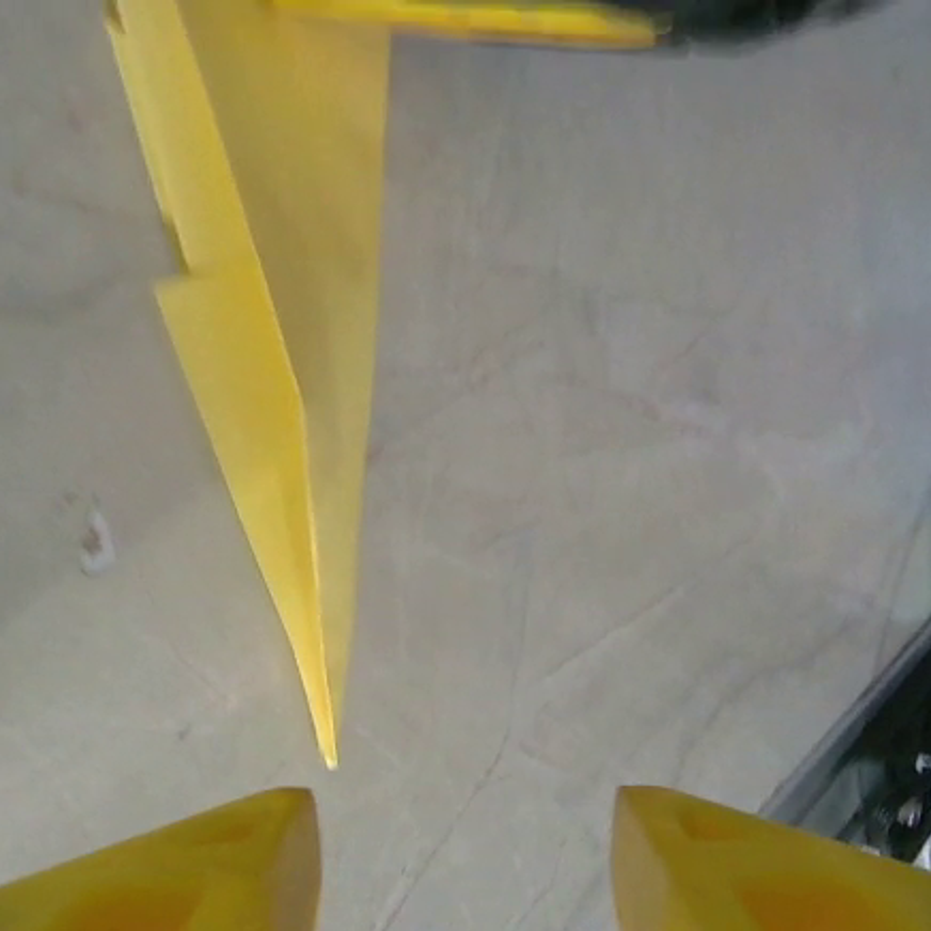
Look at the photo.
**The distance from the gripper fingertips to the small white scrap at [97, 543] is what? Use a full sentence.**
The gap between the jaw tips and the small white scrap at [97, 543] is about 7.6 cm.

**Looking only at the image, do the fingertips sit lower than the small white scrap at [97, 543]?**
Yes.

